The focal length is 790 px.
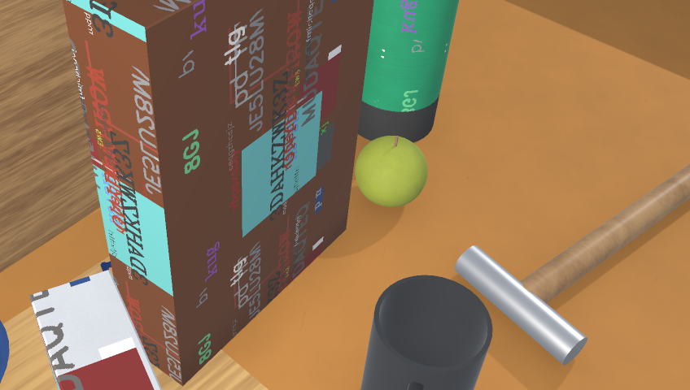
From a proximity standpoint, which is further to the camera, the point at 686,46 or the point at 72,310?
the point at 686,46

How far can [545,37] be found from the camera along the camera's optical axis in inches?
35.74

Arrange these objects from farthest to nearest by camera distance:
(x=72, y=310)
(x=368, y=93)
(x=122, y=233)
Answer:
1. (x=368, y=93)
2. (x=122, y=233)
3. (x=72, y=310)

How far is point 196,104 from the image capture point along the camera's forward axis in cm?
40.3

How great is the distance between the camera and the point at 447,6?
657 mm

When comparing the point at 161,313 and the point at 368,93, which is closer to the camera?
the point at 161,313

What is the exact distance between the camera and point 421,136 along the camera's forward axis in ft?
2.473

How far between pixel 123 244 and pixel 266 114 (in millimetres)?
116

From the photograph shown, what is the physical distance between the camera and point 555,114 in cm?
80.3

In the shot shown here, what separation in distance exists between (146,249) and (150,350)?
112 mm

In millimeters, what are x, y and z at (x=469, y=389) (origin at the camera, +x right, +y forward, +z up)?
(76, 484, -119)

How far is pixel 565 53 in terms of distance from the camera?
888 mm

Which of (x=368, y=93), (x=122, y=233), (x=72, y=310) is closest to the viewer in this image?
(x=72, y=310)

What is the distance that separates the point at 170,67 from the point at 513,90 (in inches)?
20.69

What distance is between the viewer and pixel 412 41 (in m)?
0.667

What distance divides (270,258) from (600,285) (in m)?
0.272

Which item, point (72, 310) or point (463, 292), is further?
point (463, 292)

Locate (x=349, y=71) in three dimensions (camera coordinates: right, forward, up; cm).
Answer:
(0.3, 53.0, 8.2)

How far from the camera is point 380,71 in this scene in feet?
2.275

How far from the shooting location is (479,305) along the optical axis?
488mm

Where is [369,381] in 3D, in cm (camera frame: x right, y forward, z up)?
(1.5, 50.1, -11.8)

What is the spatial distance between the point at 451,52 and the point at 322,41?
0.416 metres

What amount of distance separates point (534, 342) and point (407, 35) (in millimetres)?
270
